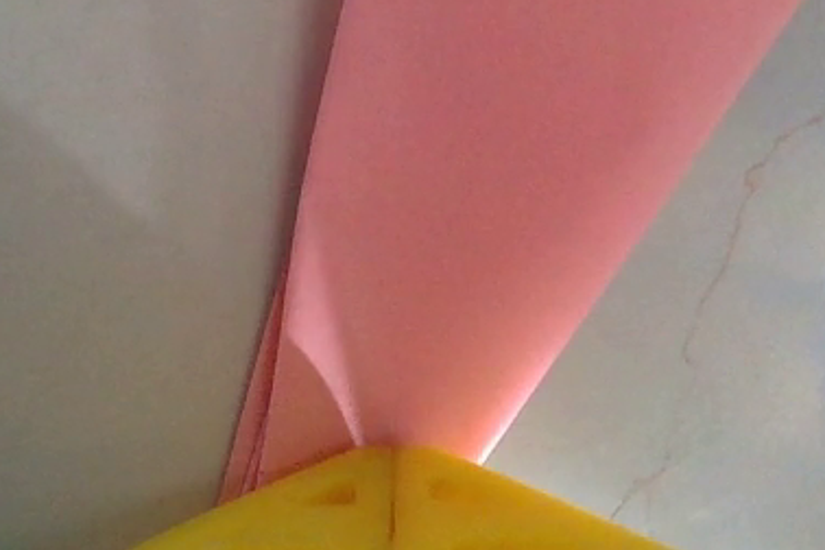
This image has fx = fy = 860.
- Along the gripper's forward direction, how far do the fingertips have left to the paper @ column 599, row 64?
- Something like 28mm.
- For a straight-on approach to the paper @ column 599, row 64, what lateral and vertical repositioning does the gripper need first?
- Approximately 24mm to the right and 40mm up.
